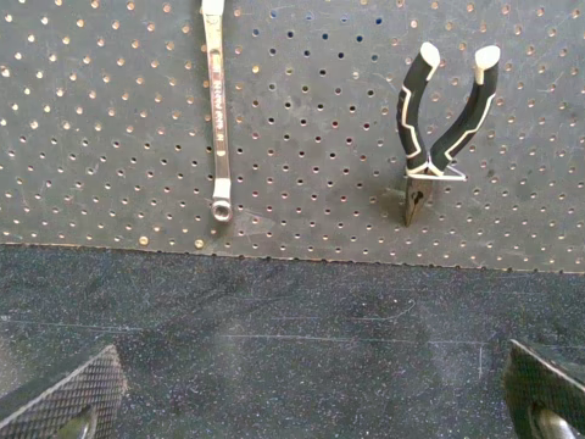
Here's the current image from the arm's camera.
> Depth of the spot at (257, 72) from the viewer? Answer in a sentence.
It's about 30.8 centimeters away.
> what is distance of the wrench located at (215, 111) to the camera
Answer in a sentence.
I'd say 31.7 centimeters.
> how far the spot at (257, 72) from the pliers located at (412, 107)
Tell me briefly.
Roughly 12.4 centimeters.
> Which is closest to the camera between the spot at (95, 254) and the pliers located at (412, 107)? Answer in a sentence.
It looks like the pliers located at (412, 107) is nearer.
> Give me the range from the camera to the spot at (128, 304). Answer in a sentence.
It's roughly 32.4 centimeters from the lens.
> The spot at (439, 351) — depth? Answer in a sentence.
It's 29.3 centimeters away.
> From the camera, how far is the spot at (288, 100)? Tell me briefly.
About 31.7 centimeters from the camera.
> Please give distance of the spot at (205, 196) from the wrench located at (215, 111). Tell me briefly.
Somewhere around 7.9 centimeters.
